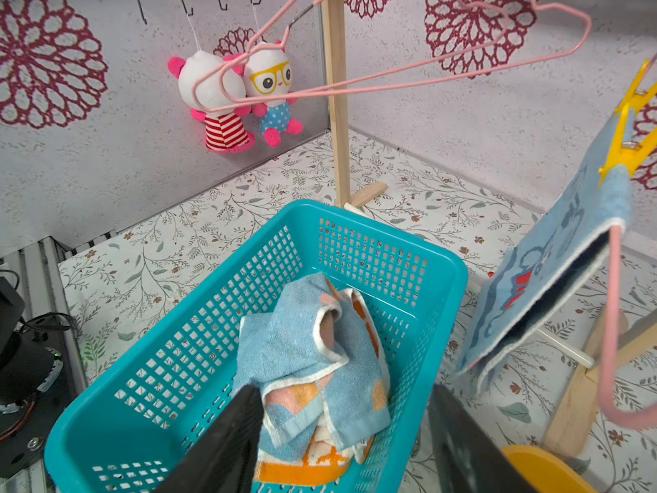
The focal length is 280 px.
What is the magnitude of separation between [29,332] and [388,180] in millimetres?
646

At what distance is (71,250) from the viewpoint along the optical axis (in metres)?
0.583

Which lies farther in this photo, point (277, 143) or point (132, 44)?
point (277, 143)

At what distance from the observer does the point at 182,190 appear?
0.703 m

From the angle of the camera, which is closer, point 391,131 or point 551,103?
point 551,103

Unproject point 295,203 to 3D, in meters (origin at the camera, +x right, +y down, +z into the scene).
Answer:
(-0.048, -0.061, 0.425)

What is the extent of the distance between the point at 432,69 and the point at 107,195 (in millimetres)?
737

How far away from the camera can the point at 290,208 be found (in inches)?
16.44

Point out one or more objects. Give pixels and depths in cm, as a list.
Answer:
- blue cartoon-print towel [553, 266]: 18.3 cm

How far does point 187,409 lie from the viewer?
333 mm

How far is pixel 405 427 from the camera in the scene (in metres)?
0.220

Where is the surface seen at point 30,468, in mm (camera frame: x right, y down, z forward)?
(-319, 222, 323)

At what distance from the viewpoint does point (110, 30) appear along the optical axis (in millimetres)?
498

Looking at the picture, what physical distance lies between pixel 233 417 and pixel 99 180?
27.37 inches

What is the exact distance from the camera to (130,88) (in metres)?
0.554

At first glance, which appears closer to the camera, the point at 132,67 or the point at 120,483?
the point at 120,483

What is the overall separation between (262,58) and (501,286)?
61.3 cm

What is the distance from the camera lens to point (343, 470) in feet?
0.927
